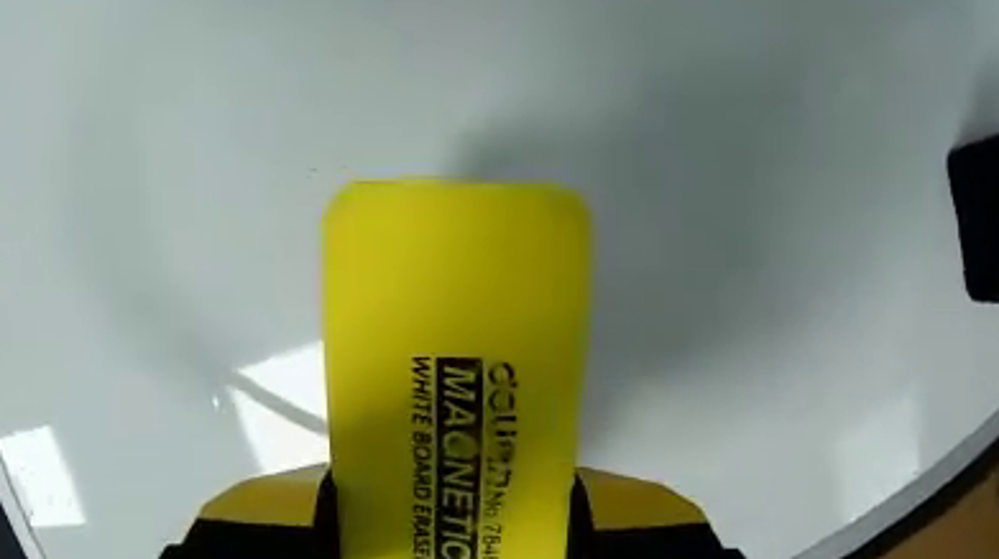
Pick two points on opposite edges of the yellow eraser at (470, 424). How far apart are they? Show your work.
Real size ≈ 4.8 cm
Edges: (330, 424), (576, 424)
Size in pixels = 576 − 330 = 246 px
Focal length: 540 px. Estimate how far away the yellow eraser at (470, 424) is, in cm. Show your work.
Distance = focal length × real size ÷ size in pixels = 540 × 4.8 ÷ 246 = 10.5 cm
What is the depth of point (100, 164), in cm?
18.3
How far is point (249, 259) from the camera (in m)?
0.178
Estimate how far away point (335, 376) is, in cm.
9.9
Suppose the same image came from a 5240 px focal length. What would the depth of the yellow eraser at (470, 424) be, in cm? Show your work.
Distance = focal length × real size ÷ size in pixels = 5240 × 4.8 ÷ 246 = 102.2 cm
